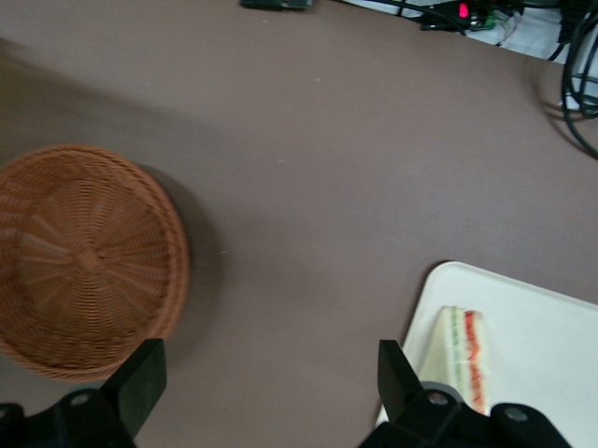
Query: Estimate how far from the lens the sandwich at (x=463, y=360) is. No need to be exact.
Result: 42 cm
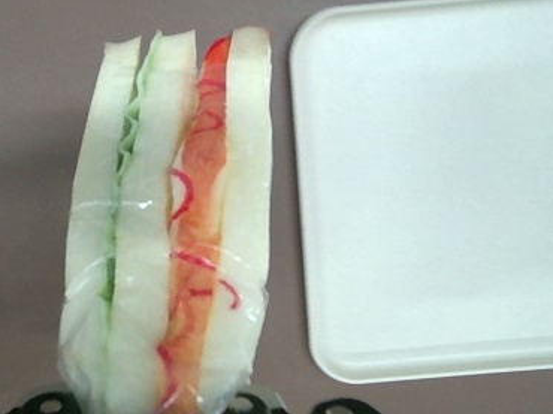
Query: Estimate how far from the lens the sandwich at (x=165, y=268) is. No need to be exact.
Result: 13 cm
